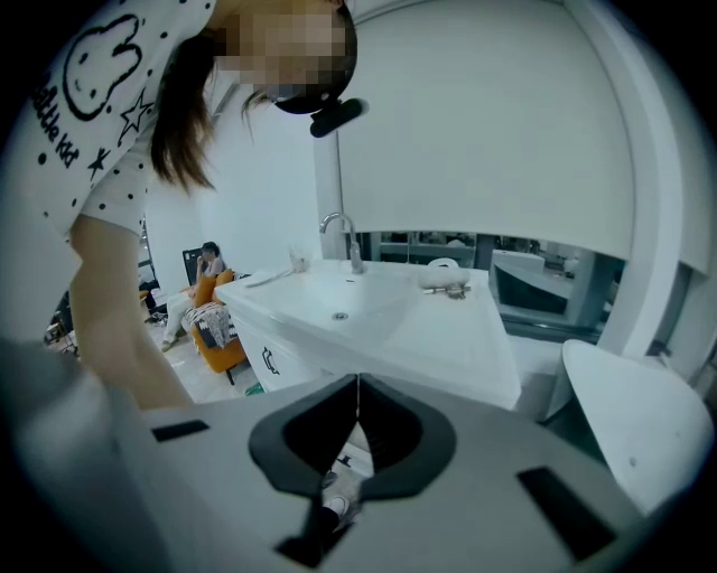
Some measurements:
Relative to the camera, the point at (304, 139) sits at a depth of 27.4 in.
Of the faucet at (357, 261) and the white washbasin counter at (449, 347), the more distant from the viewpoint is the faucet.
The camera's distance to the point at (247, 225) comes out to 48.5 in.
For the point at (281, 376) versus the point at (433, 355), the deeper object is the point at (281, 376).
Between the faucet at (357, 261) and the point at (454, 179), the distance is 21.5 in.
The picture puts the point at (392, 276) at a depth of 25.2 in.
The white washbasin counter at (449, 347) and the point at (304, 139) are 42.9 in apart.
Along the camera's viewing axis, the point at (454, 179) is 23.3 in out.
